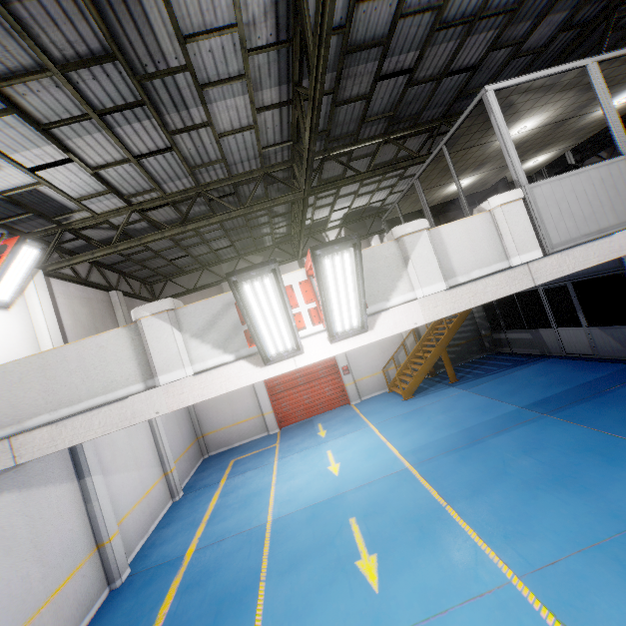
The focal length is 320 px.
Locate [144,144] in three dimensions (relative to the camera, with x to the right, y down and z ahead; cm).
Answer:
(-362, -362, 686)

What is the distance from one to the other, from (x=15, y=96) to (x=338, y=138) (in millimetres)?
6873

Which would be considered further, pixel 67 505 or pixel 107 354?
pixel 67 505

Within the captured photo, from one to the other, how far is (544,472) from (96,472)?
10225mm

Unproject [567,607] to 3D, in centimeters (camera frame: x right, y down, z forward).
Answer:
(316, 365, 395)

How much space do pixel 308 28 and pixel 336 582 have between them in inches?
358

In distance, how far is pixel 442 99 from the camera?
8.89 metres

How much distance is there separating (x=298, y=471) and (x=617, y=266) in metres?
12.0

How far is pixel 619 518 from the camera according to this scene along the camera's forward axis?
4.92 meters

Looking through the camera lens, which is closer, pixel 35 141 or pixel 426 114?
pixel 35 141

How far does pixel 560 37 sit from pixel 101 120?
10.8 meters

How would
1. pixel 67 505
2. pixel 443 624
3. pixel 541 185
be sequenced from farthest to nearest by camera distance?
pixel 67 505 → pixel 541 185 → pixel 443 624

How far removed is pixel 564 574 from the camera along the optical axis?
14.3 ft

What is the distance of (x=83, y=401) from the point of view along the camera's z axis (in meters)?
4.57

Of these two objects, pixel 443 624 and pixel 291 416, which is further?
pixel 291 416

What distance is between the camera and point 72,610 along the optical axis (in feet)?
20.9

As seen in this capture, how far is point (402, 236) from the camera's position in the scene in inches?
196

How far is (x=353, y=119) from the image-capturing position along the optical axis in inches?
332

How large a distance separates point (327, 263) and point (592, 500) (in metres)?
6.15

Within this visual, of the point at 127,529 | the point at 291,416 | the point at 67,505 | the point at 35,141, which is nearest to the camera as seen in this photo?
the point at 35,141

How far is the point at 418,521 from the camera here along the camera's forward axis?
6.32m

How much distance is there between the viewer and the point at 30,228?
8.45 m

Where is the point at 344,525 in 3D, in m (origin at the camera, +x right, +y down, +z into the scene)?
(0.69, 4.64, 6.96)
